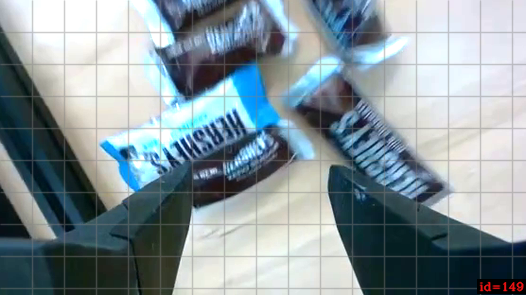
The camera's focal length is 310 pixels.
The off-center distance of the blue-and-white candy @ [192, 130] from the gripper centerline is 1.3 inches to the left.
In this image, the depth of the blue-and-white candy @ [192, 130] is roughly 5.9 inches.
